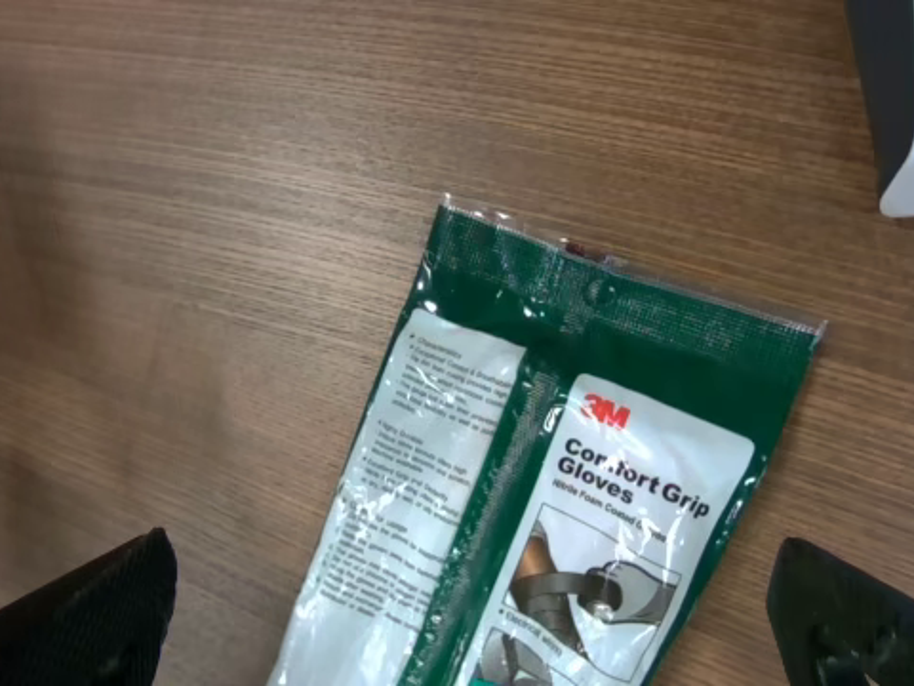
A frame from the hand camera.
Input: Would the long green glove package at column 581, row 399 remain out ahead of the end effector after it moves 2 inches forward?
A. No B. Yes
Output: B
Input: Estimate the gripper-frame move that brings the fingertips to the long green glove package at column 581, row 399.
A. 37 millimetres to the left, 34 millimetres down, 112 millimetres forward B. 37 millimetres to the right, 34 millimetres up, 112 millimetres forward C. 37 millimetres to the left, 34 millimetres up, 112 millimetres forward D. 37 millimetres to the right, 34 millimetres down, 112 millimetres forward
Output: D
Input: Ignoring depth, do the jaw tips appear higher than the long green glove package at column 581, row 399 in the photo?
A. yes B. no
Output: B
